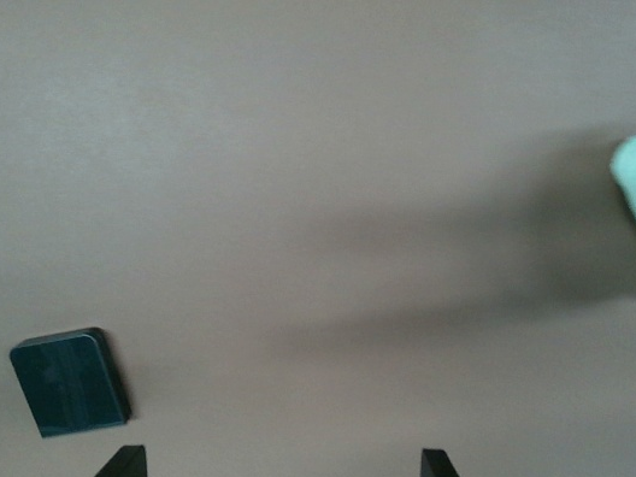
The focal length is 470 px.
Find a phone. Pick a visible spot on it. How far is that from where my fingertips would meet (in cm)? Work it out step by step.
Where the fingertips would meet: pixel (287, 460), depth ≈ 16.4 cm
Phone: pixel (70, 381), depth ≈ 37.0 cm
Forward = object depth − fingertip depth = 37.0 − 16.4 = 20.6 cm
Right of the fingertips ≈ -18.7 cm
Down from the fingertips ≈ 1.2 cm
Straight-line distance = √(forward² + right² + down²) = √(20.6² + (-18.7)² + 1.2²) = 27.8 cm
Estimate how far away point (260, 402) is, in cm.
39.4
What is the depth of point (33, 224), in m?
0.350
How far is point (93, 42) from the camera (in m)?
0.317
